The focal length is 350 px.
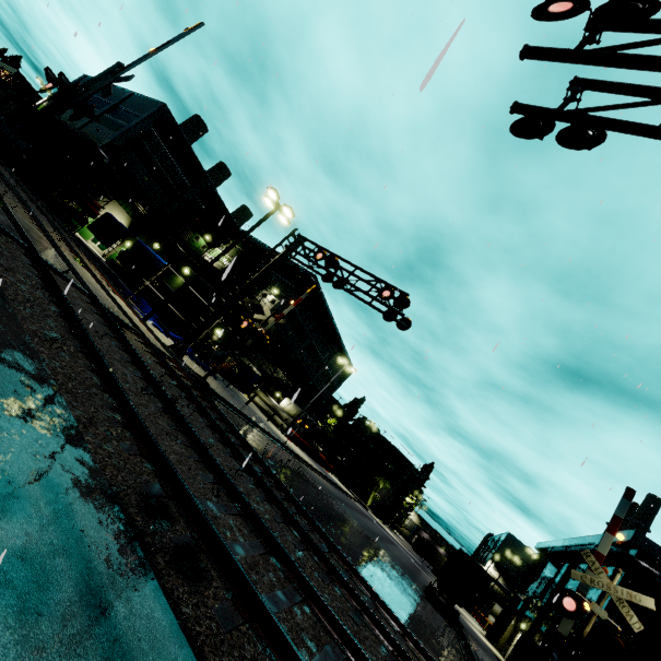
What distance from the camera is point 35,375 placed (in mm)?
4707

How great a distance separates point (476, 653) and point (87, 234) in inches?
1797

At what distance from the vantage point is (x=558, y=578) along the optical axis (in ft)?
89.0

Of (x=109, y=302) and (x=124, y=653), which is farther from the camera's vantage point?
(x=109, y=302)

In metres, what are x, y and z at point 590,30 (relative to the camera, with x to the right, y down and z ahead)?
(3.66, -4.23, 5.04)

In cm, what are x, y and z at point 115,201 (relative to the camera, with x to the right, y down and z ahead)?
(-2255, -1343, 3673)

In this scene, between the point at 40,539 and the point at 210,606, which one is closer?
the point at 40,539

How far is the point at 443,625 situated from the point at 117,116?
51478 millimetres

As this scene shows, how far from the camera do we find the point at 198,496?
5.52 meters

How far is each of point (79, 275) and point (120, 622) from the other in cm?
1236

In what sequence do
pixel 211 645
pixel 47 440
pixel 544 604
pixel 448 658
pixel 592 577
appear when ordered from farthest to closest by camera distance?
1. pixel 544 604
2. pixel 448 658
3. pixel 592 577
4. pixel 47 440
5. pixel 211 645

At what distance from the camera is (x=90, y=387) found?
221 inches

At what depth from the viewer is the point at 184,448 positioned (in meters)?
6.90

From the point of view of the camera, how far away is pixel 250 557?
5.22 metres

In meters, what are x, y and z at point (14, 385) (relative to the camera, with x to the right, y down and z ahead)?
(-3.74, 0.65, 4.11)

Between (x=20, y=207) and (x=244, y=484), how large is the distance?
16.0 metres

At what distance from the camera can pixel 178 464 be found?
5960 mm

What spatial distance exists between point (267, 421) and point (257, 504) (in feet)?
79.0

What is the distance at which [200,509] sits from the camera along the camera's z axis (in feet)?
14.8

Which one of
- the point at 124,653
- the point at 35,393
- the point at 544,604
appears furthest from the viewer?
the point at 544,604

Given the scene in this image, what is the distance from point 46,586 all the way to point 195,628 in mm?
1439

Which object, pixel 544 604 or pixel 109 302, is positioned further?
pixel 544 604

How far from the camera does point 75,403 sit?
492cm
